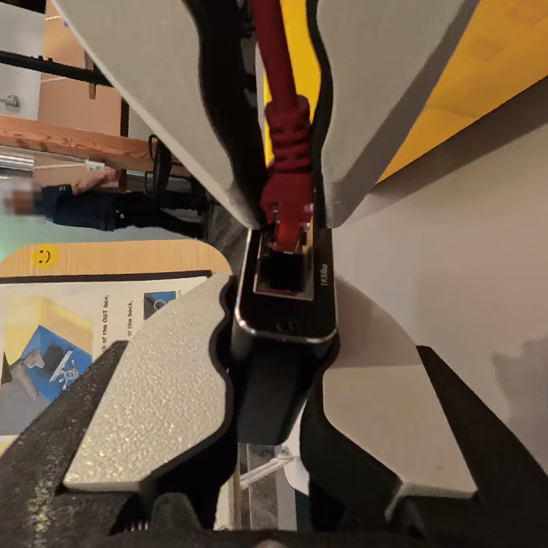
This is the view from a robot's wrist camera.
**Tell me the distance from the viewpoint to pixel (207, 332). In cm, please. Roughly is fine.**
10 cm.

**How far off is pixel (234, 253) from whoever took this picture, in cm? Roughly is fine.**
320 cm.

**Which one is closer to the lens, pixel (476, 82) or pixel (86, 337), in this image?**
Pixel (476, 82).

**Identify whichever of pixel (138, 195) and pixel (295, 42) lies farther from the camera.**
Pixel (138, 195).

